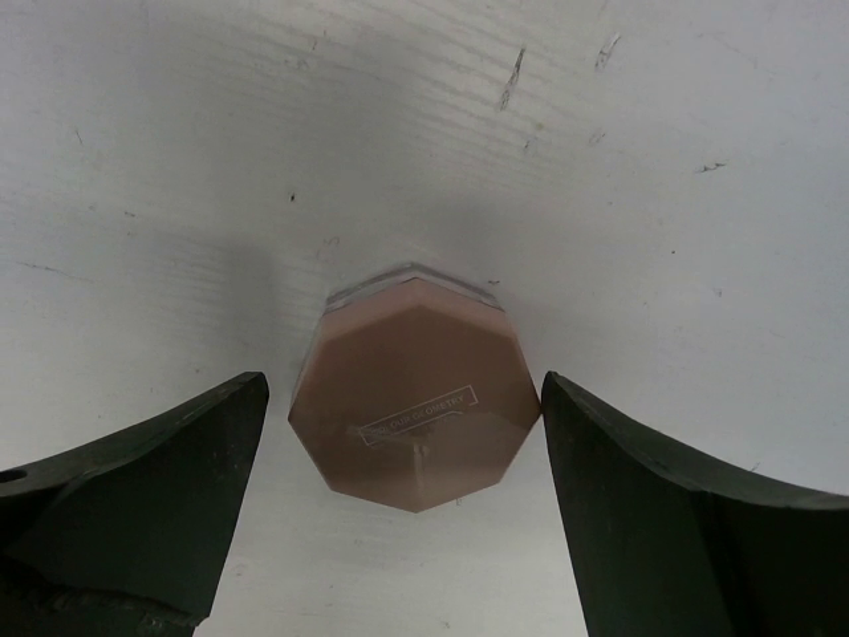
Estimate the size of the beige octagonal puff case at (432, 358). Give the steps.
Real size ≈ 6.8 cm
Edges: (379, 503), (461, 281)
Size in pixels = √((461 − 379)² + (503 − 281)²) = 237 px
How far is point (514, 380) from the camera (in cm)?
13.6
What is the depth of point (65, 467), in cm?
7.8
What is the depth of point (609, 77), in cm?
13.4
